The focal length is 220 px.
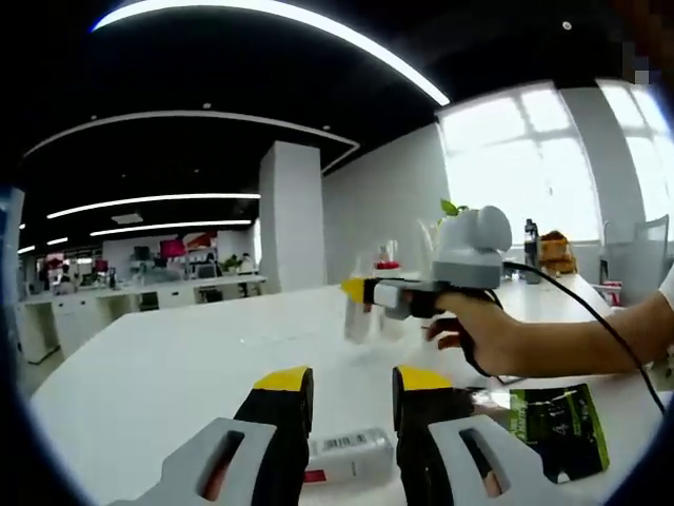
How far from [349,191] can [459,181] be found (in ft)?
6.539

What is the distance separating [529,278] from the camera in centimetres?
62.8

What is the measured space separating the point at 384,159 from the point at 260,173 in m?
1.928

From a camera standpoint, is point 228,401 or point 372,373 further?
point 372,373

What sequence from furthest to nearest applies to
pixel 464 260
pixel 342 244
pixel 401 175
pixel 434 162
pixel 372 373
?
pixel 342 244 > pixel 401 175 > pixel 434 162 > pixel 372 373 > pixel 464 260

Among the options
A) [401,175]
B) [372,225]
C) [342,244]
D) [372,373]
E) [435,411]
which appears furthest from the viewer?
[342,244]

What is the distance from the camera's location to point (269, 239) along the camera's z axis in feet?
9.365

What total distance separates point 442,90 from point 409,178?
4.199ft

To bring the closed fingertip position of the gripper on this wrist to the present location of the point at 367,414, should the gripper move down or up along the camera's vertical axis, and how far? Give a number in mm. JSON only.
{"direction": "down", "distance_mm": 88}

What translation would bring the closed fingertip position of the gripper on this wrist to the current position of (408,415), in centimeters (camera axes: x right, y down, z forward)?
(2.4, 0.4, -5.9)

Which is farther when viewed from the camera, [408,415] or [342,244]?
[342,244]

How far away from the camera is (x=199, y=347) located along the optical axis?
33.5 cm

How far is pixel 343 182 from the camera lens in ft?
12.455

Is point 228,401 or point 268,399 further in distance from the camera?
point 228,401

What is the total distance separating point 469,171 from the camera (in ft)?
6.720

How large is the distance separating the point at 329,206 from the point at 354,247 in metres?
1.097

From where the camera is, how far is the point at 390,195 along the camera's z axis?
2.974 m

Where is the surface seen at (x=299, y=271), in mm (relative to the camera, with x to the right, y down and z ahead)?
(-626, 74, 2867)

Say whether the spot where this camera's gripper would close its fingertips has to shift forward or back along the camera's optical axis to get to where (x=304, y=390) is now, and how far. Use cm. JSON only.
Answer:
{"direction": "back", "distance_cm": 4.0}

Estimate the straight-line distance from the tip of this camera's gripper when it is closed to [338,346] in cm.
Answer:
24.7

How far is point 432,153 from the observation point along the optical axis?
7.758 feet

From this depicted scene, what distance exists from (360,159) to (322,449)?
149.58 inches

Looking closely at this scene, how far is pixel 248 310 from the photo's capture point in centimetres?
66.2

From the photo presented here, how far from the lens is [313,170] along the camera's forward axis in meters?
3.002

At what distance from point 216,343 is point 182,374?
0.468 ft

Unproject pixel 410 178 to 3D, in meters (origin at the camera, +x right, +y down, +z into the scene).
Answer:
(0.818, -1.137, 2.682)

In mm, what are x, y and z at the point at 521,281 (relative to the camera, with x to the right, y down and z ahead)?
(705, 65, 699)
